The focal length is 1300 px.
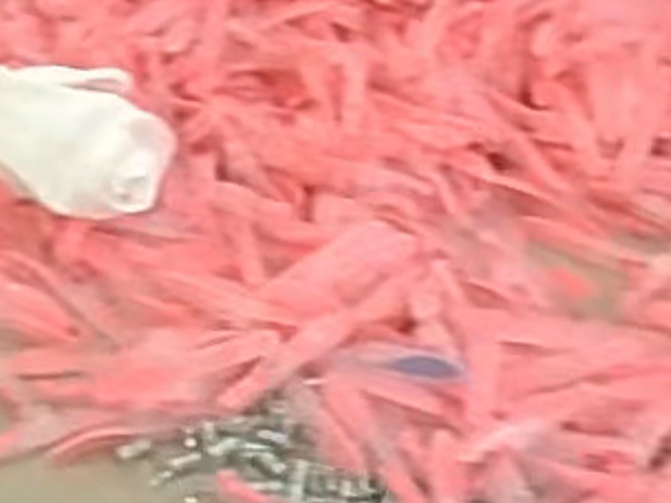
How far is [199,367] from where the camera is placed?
1.800 ft

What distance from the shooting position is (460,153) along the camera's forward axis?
70.4cm

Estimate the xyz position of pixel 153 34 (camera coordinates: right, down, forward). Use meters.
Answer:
(-0.099, -0.118, 0.693)

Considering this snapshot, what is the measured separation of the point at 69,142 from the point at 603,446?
26.7 cm

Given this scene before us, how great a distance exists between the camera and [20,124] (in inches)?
23.19

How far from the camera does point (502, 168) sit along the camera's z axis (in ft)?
2.379

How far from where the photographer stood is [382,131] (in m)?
0.693

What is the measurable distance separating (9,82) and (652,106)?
1.144 ft

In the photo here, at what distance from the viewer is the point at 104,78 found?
0.636 meters

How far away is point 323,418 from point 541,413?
0.089 meters

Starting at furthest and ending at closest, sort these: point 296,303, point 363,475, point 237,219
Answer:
point 237,219 > point 296,303 > point 363,475

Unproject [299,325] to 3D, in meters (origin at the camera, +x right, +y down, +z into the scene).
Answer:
(-0.016, 0.032, 0.567)

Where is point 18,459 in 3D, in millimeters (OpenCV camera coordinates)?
(-125, 83, 511)

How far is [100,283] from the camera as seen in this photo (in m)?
0.592

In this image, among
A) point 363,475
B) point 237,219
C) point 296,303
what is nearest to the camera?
point 363,475

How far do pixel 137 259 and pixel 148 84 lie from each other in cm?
12.0

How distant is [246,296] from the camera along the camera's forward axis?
58.6 centimetres

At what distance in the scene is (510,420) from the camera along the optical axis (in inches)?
20.77

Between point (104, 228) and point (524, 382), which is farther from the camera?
point (104, 228)

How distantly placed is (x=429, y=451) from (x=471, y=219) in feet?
0.646

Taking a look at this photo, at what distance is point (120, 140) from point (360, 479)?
19.3 centimetres

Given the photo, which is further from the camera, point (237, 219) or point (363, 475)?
point (237, 219)

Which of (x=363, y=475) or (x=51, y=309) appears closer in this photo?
(x=363, y=475)
